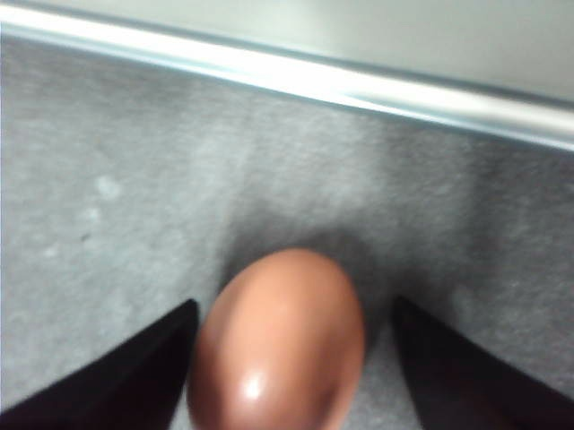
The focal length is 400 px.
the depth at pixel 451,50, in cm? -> 10.0 cm.
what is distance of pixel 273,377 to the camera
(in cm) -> 8.7 cm.
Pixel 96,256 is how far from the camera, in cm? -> 14.2 cm.
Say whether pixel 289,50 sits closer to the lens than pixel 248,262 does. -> Yes.
